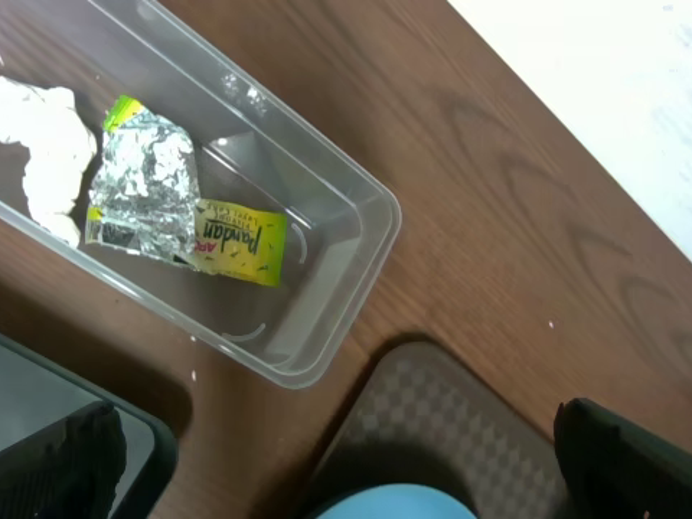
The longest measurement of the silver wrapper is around 8.6 cm.
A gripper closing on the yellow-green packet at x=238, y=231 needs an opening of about 6.3 cm.
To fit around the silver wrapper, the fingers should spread 6.1 cm.
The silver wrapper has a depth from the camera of 29.3 cm.
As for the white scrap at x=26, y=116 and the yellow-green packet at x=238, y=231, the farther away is the yellow-green packet.
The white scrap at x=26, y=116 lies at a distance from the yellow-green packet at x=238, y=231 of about 14.1 cm.
